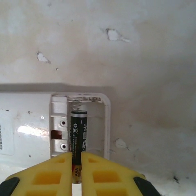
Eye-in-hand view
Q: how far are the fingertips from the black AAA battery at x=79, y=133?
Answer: The gap is 0.016m.
